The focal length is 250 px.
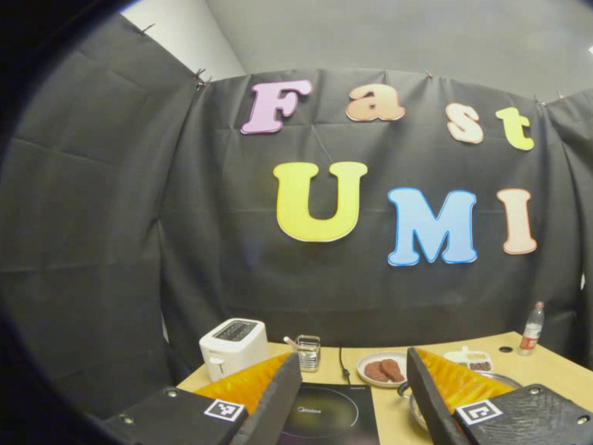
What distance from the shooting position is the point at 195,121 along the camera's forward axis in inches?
42.58

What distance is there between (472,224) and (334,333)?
2.470 feet

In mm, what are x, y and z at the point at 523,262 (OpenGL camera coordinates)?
(988, -195, -724)

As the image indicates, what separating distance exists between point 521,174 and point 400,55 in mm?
1897

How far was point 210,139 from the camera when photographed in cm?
104.7

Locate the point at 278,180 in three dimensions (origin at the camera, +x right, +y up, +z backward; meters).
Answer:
(-0.074, 0.186, -0.958)

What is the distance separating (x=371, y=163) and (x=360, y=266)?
0.454 meters

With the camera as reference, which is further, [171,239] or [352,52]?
[352,52]

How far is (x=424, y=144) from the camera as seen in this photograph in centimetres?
86.6

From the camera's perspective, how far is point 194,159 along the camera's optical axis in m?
1.048

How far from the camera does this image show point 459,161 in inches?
32.74

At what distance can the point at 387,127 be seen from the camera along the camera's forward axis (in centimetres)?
90.2

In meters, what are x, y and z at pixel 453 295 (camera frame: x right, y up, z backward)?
(0.609, -0.334, -0.783)

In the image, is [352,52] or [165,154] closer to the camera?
[165,154]

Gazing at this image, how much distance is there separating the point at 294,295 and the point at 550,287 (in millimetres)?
1256

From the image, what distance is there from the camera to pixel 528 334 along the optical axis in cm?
47.7

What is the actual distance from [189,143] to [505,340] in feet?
5.822

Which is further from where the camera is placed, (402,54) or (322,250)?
(402,54)

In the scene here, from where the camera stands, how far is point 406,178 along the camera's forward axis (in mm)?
867

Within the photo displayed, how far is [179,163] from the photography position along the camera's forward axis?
106.5 centimetres

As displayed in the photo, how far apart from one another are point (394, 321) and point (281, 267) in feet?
1.645
